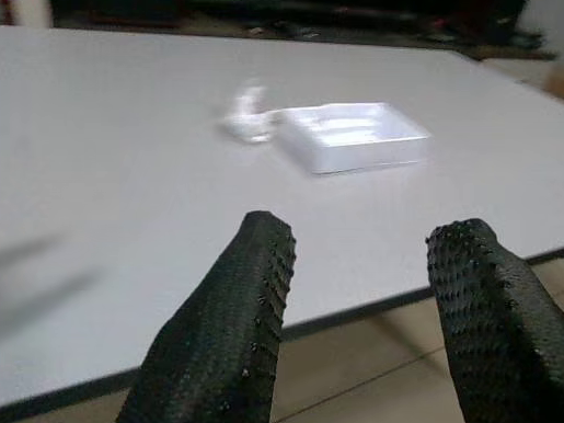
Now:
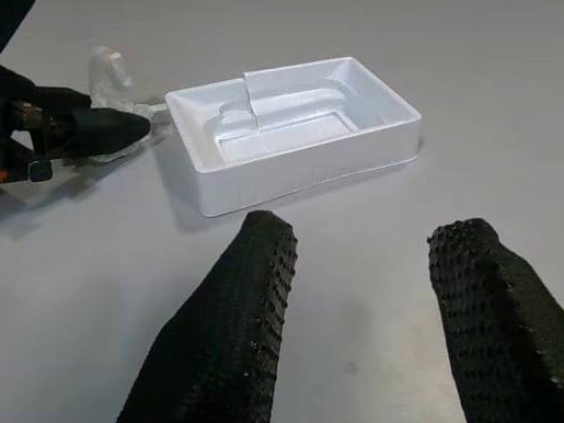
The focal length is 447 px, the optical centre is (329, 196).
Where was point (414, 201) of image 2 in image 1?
[427, 177]
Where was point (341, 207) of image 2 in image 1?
[391, 176]
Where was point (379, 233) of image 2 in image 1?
[413, 188]
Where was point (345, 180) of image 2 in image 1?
[389, 165]
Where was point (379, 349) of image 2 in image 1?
hidden
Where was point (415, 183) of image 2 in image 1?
[426, 170]
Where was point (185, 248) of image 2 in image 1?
[317, 183]
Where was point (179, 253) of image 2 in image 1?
[315, 185]
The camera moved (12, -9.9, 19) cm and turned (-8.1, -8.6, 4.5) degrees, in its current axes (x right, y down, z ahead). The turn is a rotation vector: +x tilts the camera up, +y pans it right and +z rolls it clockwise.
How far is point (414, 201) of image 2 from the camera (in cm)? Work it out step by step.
Match in image 1: (427, 177)
Lens distortion: small
Corrected for the turn = (427, 177) rotated by (8.1, 8.6, -4.5) degrees = (498, 99)
Shift in y = 99 − 201 = -102 px
Pixels from centre = 99 − 196 = -97 px
Depth = (focal length × move down − pixels from centre × move ahead) ÷ shift = (447 × (-9.9) − (-97) × 19) ÷ (-102) = (-4425.3 − (-1843)) ÷ (-102) = -2582.3 ÷ (-102) = 25.3 cm
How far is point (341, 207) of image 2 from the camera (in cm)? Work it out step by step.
Match in image 1: (391, 176)
Lens distortion: small
Corrected for the turn = (391, 176) rotated by (8.1, 8.6, -4.5) degrees = (459, 102)
Shift in x = 459 − 341 = 118 px
Pixels from centre = 459 − 329 = 130 px
Depth = (focal length × move right − pixels from centre × move ahead) ÷ shift = (447 × 12 − 130 × 19) ÷ 118 = (5364 − 2470) ÷ 118 = 2894 ÷ 118 = 24.5 cm
